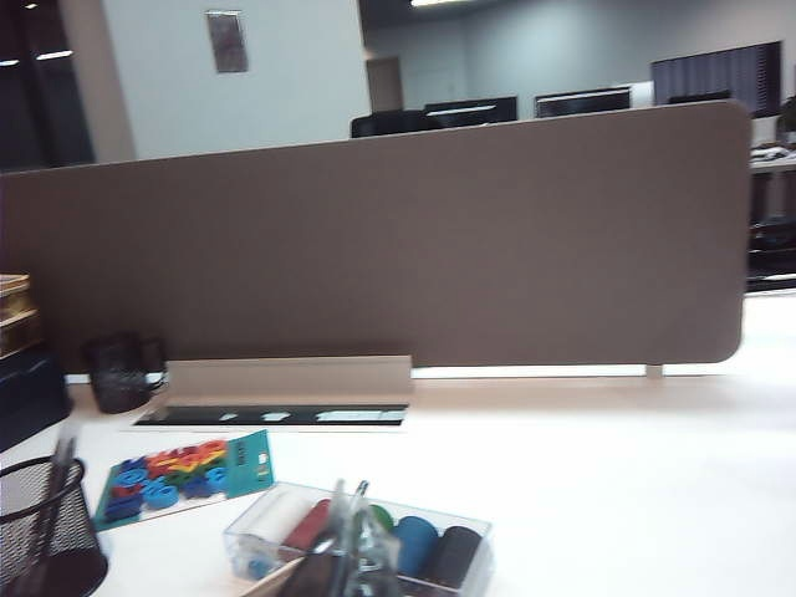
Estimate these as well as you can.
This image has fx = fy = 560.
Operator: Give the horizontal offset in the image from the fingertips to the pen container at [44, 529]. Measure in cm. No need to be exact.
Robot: 27 to the left
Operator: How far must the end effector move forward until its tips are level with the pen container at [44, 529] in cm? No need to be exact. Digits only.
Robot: 21
